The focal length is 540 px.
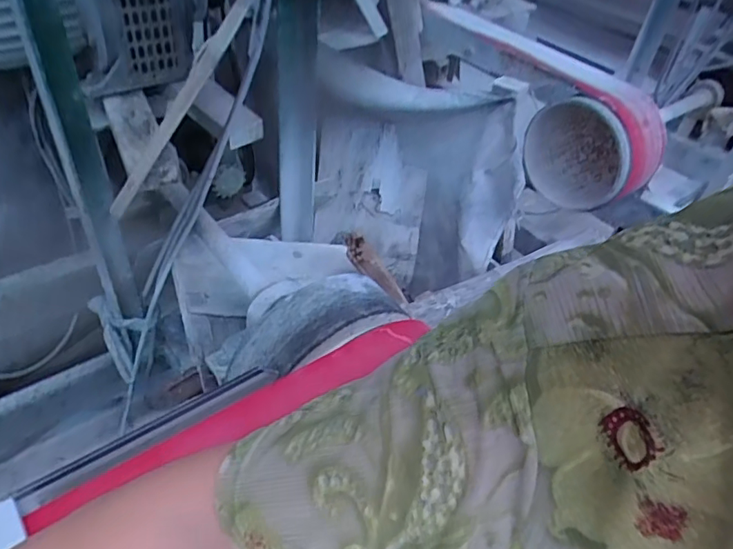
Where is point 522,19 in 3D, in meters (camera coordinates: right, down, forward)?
(0.601, -0.984, 2.095)

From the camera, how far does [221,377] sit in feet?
2.603

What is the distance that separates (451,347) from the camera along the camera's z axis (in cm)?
22.1

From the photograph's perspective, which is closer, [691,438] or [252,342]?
[691,438]

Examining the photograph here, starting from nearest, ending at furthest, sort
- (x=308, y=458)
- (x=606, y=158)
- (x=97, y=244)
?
(x=308, y=458) → (x=97, y=244) → (x=606, y=158)

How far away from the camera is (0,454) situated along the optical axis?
1.203m

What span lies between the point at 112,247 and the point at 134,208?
12.4 cm

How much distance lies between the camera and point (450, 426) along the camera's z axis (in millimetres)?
210

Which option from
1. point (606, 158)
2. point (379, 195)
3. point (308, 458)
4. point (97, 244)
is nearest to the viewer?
point (308, 458)

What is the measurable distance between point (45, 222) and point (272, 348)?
0.847 metres

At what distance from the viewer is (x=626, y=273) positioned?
7.49 inches

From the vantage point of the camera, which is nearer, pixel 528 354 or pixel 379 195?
pixel 528 354

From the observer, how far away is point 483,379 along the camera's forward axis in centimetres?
20.2

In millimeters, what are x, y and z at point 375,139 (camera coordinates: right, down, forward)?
(24, -376, 1514)

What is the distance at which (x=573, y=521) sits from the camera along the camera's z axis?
0.679ft

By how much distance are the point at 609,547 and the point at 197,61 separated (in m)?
0.531

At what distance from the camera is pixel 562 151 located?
1.416m

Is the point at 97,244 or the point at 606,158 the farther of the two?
the point at 606,158

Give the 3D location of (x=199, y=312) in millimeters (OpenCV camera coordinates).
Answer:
(-275, 63, 890)

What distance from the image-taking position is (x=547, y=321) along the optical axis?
0.625 feet

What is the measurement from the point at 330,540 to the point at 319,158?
1.432 metres

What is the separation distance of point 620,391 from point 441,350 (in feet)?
0.226

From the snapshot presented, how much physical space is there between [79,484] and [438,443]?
400 mm
